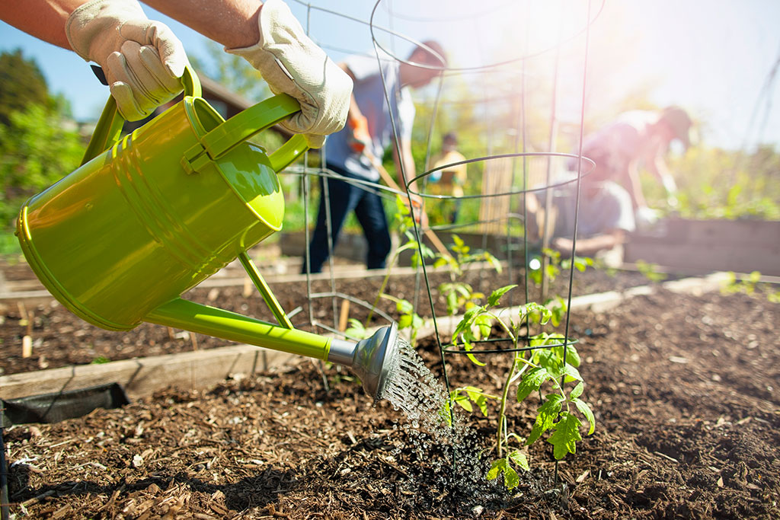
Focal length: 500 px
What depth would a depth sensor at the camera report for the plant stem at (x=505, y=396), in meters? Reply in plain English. Approximately 0.640 m.
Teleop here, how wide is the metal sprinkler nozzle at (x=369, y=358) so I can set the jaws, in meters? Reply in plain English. Best guess: 0.072 m.
